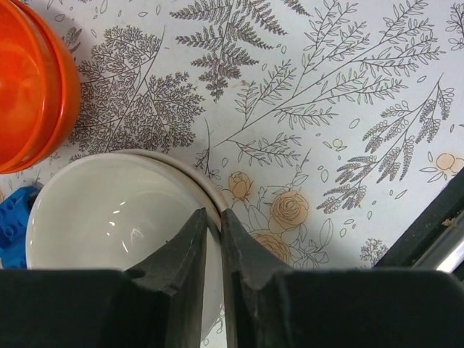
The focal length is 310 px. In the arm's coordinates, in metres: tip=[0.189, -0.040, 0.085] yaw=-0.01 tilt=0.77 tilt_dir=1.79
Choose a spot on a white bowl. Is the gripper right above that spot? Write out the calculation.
White bowl: pixel (115, 204)
Where the gripper would land: (239, 187)
Gap right in the picture ~ -0.070 m
Gap up in the picture ~ -0.005 m
Picture right, in the arm's axes = (cos(yaw), sin(yaw)) = (cos(-0.01), sin(-0.01)) = (1.000, -0.010)
Picture up, in the arm's axes = (-sin(yaw), cos(yaw)) = (0.010, 1.000)
Move = gap right * picture right + gap up * picture up = -0.070 * (1.000, -0.010) + (-0.005) * (0.010, 1.000) = (-0.070, -0.004) m
New position = tip + move = (0.189, -0.040) + (-0.070, -0.004) = (0.119, -0.044) m
Distance to move = sqrt((-0.070)**2 + (-0.004)**2) = 0.070 m
Lined up (within 0.02 m)? 0.070 >= 0.02, so no
